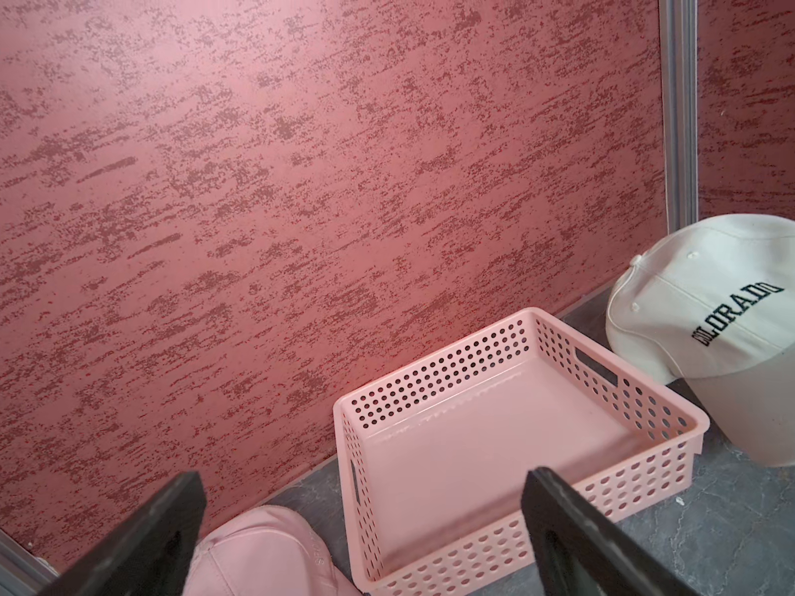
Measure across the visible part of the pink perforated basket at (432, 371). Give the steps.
Real span ~ 34.1 cm
Edges: (345, 524), (649, 378)
Span in pixels = sqrt((649 - 345)**2 + (524 - 378)**2) = 337 px
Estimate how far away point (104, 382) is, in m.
0.430
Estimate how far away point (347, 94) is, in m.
0.425
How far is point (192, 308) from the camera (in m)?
0.438
